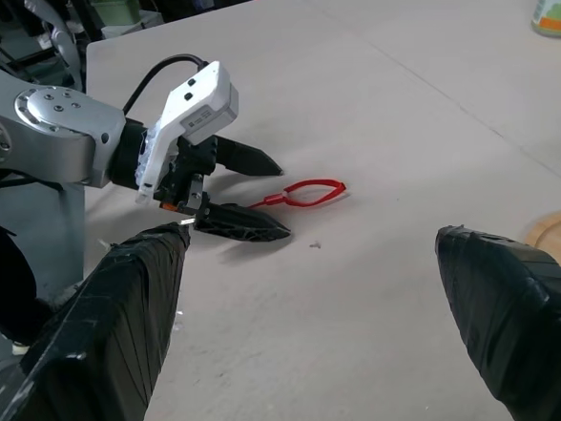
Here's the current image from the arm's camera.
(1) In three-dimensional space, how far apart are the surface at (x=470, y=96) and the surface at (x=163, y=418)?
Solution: 15.9 inches
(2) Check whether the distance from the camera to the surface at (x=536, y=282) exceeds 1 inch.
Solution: Yep
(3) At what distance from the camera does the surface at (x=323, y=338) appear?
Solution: 9.6 inches
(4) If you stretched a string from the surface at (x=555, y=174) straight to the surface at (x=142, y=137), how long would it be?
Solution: 13.1 inches
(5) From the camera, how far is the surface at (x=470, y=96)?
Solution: 15.6 inches
